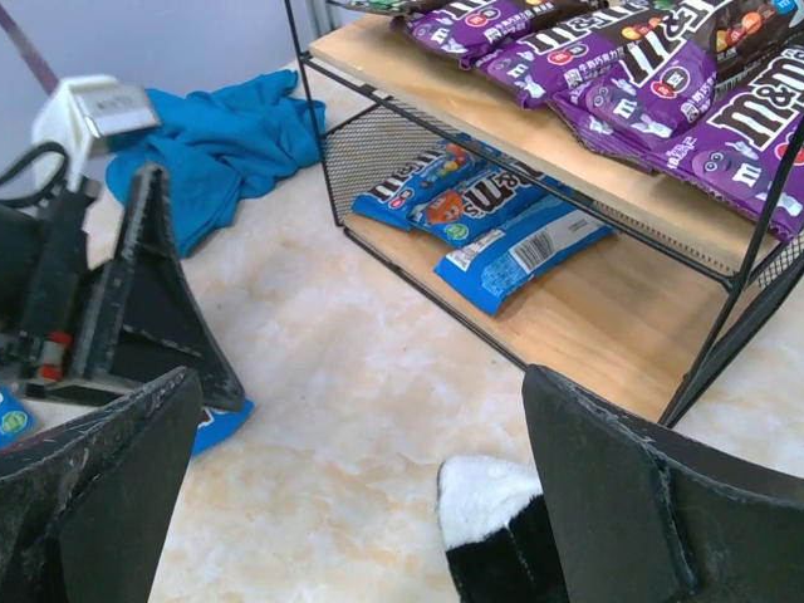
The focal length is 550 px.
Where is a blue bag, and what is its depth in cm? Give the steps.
Position in the image: (488, 269)
Edge pixels: (504, 223), (540, 274)
Apparent size = √((540 − 504)² + (274 − 223)²) = 62 px
Actual size ≈ 4.7 cm
Depth = focal length × actual size / apparent size = 550 × 4.7 / 62 = 41.7 cm
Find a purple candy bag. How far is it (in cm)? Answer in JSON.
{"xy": [462, 30], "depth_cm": 28.9}
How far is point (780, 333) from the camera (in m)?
0.359
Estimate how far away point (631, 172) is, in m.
0.235
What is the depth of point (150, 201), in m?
0.236
